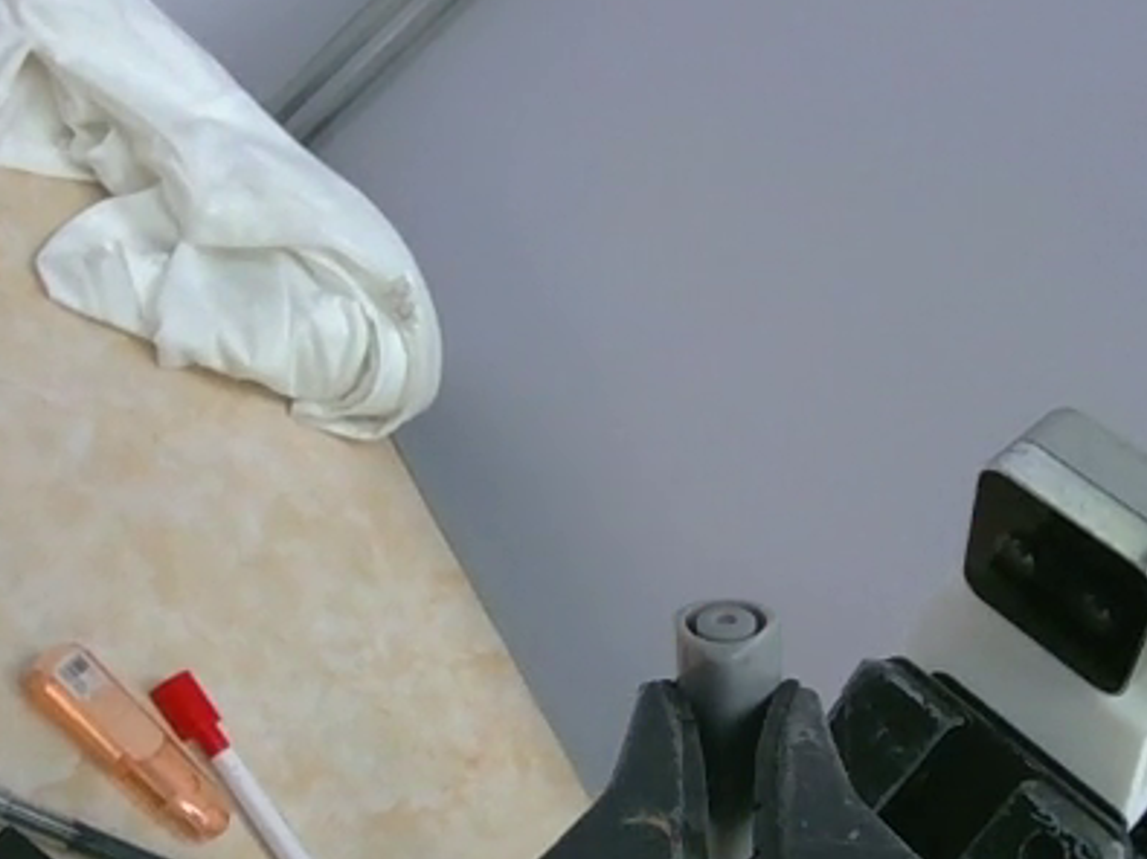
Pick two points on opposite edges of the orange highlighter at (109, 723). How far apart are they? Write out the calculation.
Physical size ≈ 8.6 cm
Edge pixels: (40, 656), (222, 831)
Apparent size = √((222 − 40)² + (831 − 656)²) = 252 px
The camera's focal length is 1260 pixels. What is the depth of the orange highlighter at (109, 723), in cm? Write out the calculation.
Depth = focal length × physical size / apparent size = 1260 × 8.6 / 252 = 43.0 cm
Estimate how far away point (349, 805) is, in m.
0.521
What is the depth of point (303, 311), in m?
0.619
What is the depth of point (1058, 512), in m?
0.224
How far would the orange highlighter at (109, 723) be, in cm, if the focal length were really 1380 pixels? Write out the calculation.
Depth = focal length × physical size / apparent size = 1380 × 8.6 / 252 = 47.1 cm
